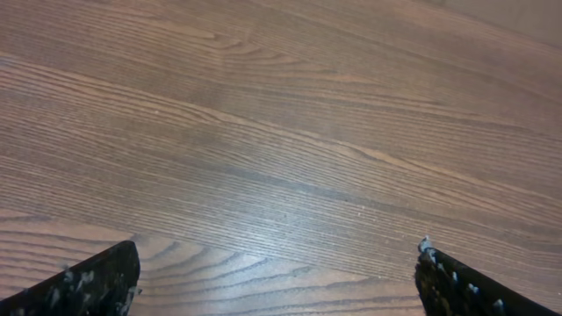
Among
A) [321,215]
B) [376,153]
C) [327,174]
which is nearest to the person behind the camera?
[321,215]

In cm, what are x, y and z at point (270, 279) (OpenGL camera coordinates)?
(-1.1, -12.6, -29.6)

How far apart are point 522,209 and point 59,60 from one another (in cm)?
65.0

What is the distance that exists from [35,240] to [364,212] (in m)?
0.341

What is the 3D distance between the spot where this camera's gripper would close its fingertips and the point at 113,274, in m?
0.049

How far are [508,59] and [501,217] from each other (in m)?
0.350

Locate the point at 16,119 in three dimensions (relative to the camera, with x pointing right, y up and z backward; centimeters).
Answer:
(-27.8, 4.1, -29.6)

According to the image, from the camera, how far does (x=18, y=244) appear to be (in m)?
0.255

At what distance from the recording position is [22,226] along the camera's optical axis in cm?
26.1

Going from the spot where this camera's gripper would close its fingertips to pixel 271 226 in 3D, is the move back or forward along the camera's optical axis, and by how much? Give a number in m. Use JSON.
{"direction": "forward", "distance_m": 0.222}

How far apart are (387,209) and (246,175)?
18.4 cm

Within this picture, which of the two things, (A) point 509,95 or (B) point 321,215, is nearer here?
(B) point 321,215

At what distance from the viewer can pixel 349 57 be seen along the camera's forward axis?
1.482ft

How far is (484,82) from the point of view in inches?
20.09

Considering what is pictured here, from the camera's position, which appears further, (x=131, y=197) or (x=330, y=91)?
(x=330, y=91)

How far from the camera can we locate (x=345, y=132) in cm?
39.3

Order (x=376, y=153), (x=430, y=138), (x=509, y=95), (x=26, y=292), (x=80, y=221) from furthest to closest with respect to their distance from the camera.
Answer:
(x=509, y=95) → (x=430, y=138) → (x=376, y=153) → (x=80, y=221) → (x=26, y=292)

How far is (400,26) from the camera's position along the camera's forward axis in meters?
0.516

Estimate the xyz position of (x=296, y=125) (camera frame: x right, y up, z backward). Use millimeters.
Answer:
(19, 43, -377)

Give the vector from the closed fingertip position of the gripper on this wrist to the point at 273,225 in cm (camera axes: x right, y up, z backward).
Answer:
(-0.8, -4.0, -22.3)

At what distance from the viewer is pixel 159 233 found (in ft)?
0.940

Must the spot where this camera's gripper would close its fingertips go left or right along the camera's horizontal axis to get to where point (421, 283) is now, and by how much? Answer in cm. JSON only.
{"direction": "right", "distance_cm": 4.7}

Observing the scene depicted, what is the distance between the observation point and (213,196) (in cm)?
31.5

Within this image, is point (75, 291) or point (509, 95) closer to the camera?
point (75, 291)

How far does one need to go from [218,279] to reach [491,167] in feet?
1.397

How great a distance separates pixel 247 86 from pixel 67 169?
0.224 meters

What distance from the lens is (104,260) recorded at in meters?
0.078
